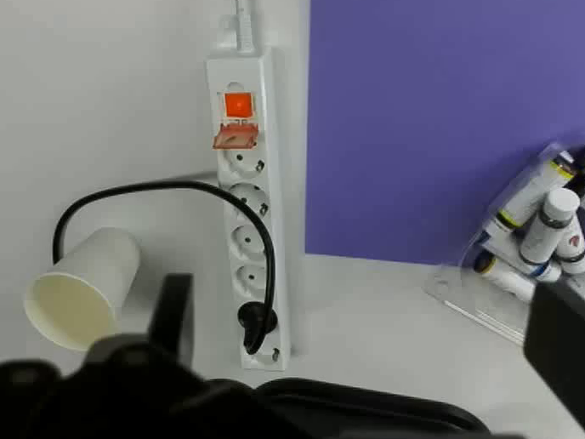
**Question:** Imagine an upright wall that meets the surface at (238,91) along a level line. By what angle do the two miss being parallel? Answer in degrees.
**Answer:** 83

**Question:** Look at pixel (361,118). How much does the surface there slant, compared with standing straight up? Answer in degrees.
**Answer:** 89

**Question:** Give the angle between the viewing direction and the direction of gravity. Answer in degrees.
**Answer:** 30

